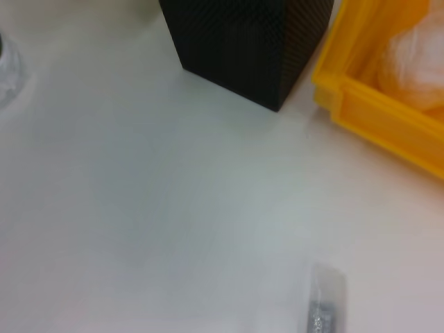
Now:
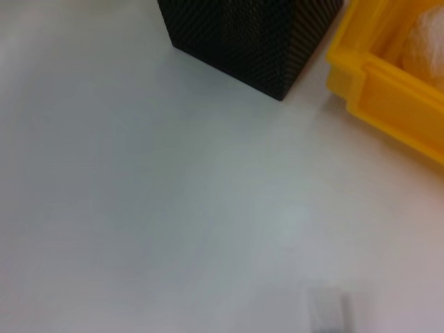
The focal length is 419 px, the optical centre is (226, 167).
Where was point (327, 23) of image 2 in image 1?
[314, 45]
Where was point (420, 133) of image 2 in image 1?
[391, 138]
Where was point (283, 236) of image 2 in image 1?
[281, 227]
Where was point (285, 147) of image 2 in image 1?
[281, 151]
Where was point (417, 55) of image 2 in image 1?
[388, 73]
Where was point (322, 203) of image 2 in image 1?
[314, 198]
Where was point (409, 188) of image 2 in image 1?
[386, 183]
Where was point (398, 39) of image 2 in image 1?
[373, 58]
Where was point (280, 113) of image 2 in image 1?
[276, 122]
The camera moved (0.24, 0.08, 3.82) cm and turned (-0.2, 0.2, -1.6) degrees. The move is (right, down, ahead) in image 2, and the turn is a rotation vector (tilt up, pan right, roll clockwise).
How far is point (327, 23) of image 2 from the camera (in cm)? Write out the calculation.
Match in image 1: (314, 45)
Lens distortion: small
Corrected for the turn = (314, 45) rotated by (0.2, -0.2, 1.6) degrees = (316, 46)
Parallax in y = 46 - 23 = 23 px
Pixels from centre = 46 - 167 = -121 px
Depth = (focal length * move down - pixels from centre * move ahead) / parallax = (419 * 0.08 - (-121) * 3.82) / 23 = (33.52 - (-462.22)) / 23 = 495.74 / 23 = 21.6 cm
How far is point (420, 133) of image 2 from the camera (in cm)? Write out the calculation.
Match in image 1: (391, 138)
Lens distortion: small
Corrected for the turn = (391, 138) rotated by (0.2, -0.2, 1.6) degrees = (390, 141)
Parallax in x = 390 - 420 = -30 px
Pixels from centre = 390 - 226 = 164 px
Depth = (focal length * move right - pixels from centre * move ahead) / parallax = (419 * 0.24 - 164 * 3.82) / (-30) = (100.56 - 626.48) / (-30) = -525.92 / (-30) = 17.5 cm
